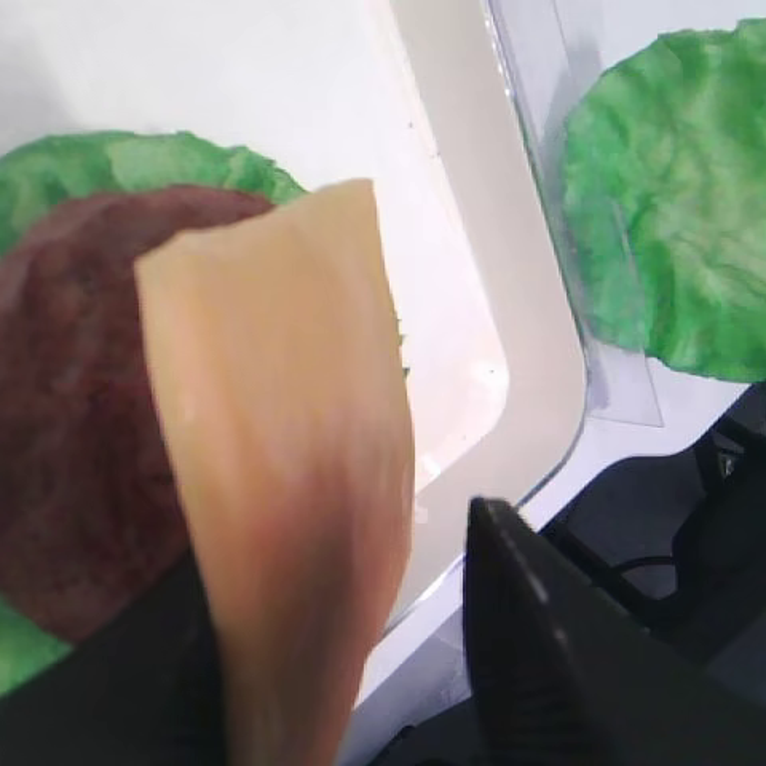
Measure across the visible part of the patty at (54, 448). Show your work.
Physical size ≈ 7.2 cm
Edge pixels: (16, 609), (116, 195)
Apparent size = √((116 - 16)² + (609 - 195)²) = 426 px
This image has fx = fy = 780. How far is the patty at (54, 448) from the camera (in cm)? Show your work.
Depth = focal length × physical size / apparent size = 780 × 7.2 / 426 = 13.2 cm
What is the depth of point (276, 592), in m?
0.09
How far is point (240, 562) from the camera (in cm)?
8.3
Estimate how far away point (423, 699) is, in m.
0.54
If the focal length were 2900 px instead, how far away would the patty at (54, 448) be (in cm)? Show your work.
Depth = focal length × physical size / apparent size = 2900 × 7.2 / 426 = 49.0 cm
